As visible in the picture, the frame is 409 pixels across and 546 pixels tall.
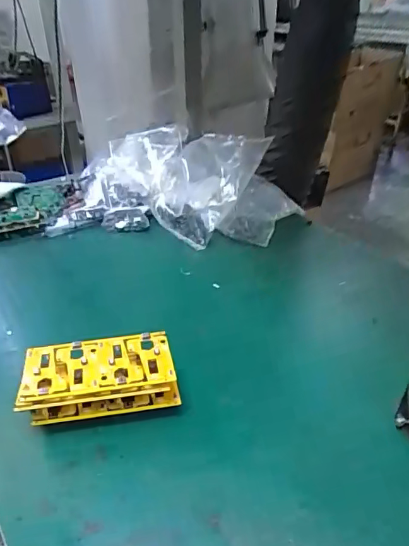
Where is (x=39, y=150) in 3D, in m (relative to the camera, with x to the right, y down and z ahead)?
(-0.517, -0.350, 1.527)

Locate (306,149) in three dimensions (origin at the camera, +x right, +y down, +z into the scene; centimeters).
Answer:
(17.3, -19.3, 86.9)

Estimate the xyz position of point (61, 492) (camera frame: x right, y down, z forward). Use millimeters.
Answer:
(-120, 185, 348)

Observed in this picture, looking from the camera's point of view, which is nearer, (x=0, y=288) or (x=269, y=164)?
(x=0, y=288)

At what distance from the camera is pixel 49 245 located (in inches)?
29.72

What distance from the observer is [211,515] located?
1.087 feet

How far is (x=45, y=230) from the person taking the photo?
30.76 inches

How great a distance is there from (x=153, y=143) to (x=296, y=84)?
265mm

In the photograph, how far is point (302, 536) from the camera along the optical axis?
31.8cm

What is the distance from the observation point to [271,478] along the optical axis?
362 mm

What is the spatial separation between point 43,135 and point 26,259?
0.869 meters

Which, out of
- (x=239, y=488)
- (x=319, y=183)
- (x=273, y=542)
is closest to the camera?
(x=273, y=542)

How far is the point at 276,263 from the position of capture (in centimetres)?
68.4

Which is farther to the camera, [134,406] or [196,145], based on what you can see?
[196,145]

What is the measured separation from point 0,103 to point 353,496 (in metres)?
1.508

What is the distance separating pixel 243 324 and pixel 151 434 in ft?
0.661

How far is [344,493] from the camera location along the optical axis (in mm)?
352

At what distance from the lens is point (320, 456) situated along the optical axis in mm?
382

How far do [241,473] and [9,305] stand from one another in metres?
0.405

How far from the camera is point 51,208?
81.7 centimetres

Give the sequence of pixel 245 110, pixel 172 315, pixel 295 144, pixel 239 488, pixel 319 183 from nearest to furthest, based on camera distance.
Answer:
1. pixel 239 488
2. pixel 172 315
3. pixel 295 144
4. pixel 245 110
5. pixel 319 183

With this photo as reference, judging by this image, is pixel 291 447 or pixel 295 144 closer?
pixel 291 447

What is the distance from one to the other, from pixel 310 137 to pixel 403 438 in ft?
1.923
